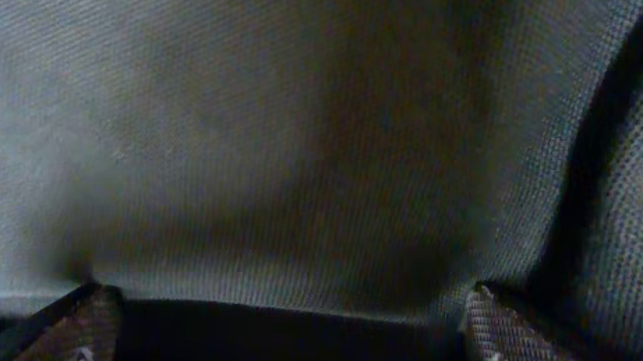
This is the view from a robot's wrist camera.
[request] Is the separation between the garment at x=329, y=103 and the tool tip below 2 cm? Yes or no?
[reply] no
